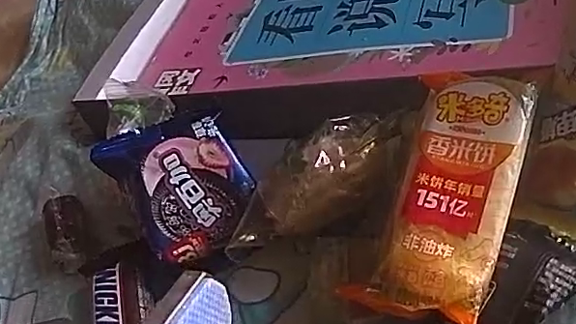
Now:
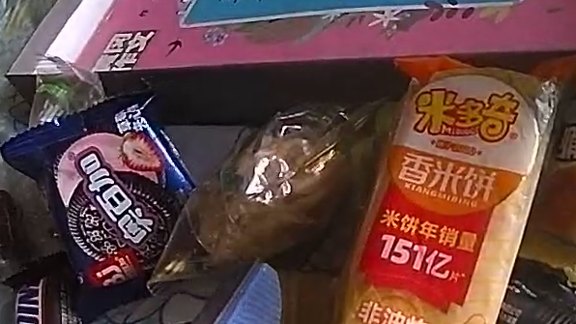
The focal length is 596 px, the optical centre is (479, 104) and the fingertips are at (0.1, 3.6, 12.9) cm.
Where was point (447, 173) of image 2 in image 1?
[462, 147]
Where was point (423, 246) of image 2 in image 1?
[447, 196]
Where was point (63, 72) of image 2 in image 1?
[134, 95]
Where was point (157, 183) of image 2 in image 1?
[225, 178]
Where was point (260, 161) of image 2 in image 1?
[321, 147]
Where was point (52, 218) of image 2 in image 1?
[135, 207]
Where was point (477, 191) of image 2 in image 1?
[484, 158]
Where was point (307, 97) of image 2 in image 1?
[344, 110]
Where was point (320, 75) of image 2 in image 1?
[351, 96]
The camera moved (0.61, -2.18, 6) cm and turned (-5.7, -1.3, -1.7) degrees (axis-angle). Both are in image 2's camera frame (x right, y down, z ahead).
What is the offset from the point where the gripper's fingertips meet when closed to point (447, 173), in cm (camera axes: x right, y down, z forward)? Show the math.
In image 1: (462, 147)
Lens distortion: small
With the camera's turn undone = (462, 147) rotated by (5.7, 1.3, 1.7) degrees = (475, 87)
Disparity in y = 87 - 173 = -86 px
Pixels from centre = 87 - 104 = -17 px
Depth = (focal length × move down - pixels from centre × move ahead) / disparity = (596 × (-2.18) - (-17) × 6) / (-86) = (-1299.28 - (-102)) / (-86) = -1197.28 / (-86) = 13.9 cm
Right of the camera = (x - centre x) × depth / focal length = (447 - 479) × 13.9 / 596 = -0.7 cm
Down from the camera = (y - centre y) × depth / focal length = (173 - 104) × 13.9 / 596 = 1.6 cm
Offset = (right, down, depth) - fingertips = (-0.7, 1.6, 13.9) - (0.1, 3.6, 12.9) = (-0.8, -2.0, 1.0) cm
Is that point where the fingertips would close? no
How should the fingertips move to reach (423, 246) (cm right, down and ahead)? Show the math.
In image 1: (447, 196)
Lens distortion: small
With the camera's turn undone = (447, 196) rotated by (5.7, 1.3, 1.7) degrees = (459, 135)
Disparity in y = 135 - 246 = -111 px
Pixels from centre = 135 - 104 = 31 px
Depth = (focal length × move down - pixels from centre × move ahead) / disparity = (596 × (-2.18) - 31 × 6) / (-111) = (-1299.28 - 186) / (-111) = -1485.28 / (-111) = 13.4 cm
Right of the camera = (x - centre x) × depth / focal length = (423 - 479) × 13.4 / 596 = -1.3 cm
Down from the camera = (y - centre y) × depth / focal length = (246 - 104) × 13.4 / 596 = 3.2 cm
Offset = (right, down, depth) - fingertips = (-1.3, 3.2, 13.4) - (0.1, 3.6, 12.9) = (-1.4, -0.4, 0.5) cm
Is that point where the fingertips would close? maybe
